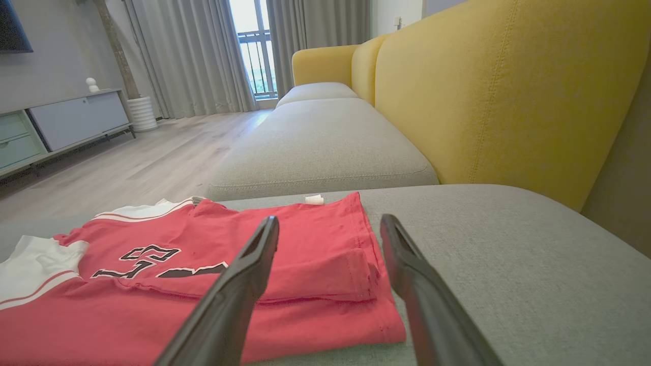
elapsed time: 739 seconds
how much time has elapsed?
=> 739 seconds have elapsed.
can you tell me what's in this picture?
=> a gripper is reaching toward a folded garment on a long sofa in a living room, with a low cabinet, a potted plant and curtains in the background.
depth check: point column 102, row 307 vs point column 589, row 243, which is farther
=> point column 589, row 243
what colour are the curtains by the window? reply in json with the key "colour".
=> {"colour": "grey"}
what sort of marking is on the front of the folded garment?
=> black lettering with white outlines
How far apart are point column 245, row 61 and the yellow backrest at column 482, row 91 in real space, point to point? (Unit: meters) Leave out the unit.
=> 3.66
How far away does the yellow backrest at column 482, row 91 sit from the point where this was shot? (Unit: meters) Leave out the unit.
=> 0.45
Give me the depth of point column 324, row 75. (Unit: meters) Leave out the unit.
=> 2.52
